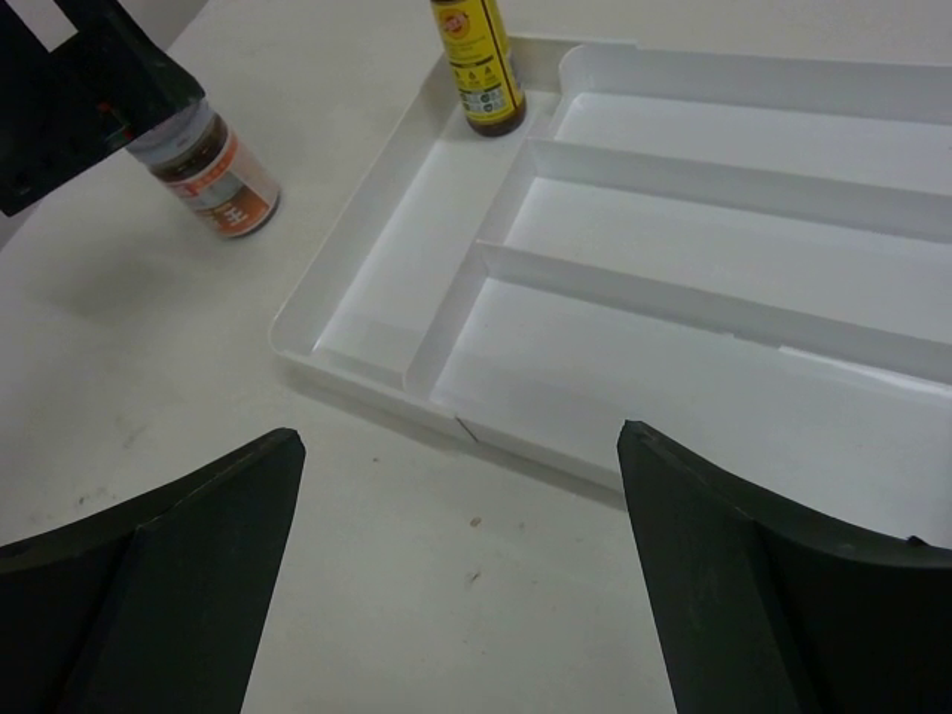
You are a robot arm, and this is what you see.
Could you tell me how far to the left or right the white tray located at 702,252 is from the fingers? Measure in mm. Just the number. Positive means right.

+134

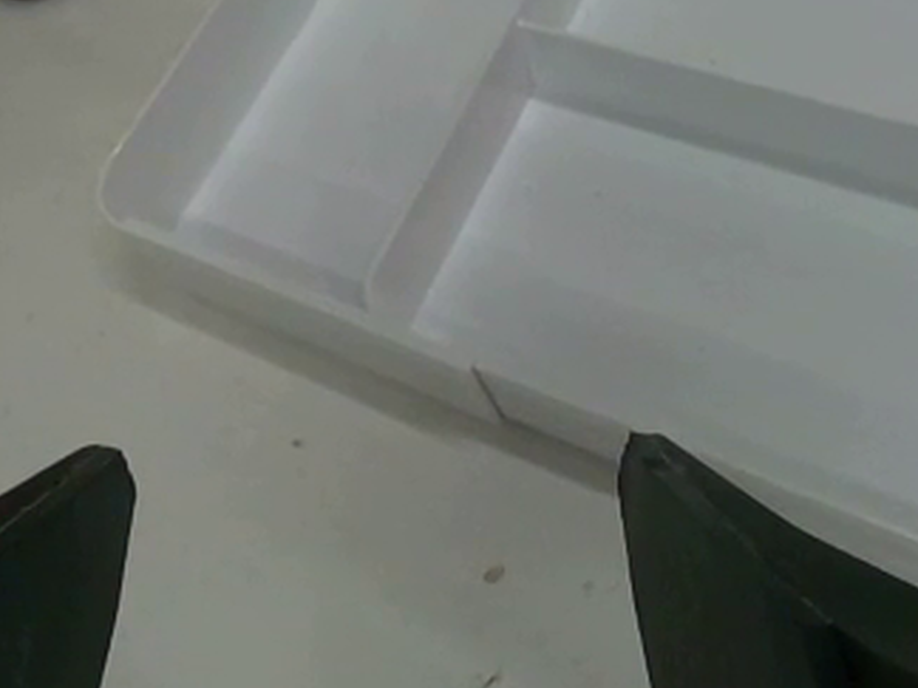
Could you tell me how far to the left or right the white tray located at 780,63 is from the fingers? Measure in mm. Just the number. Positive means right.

+117

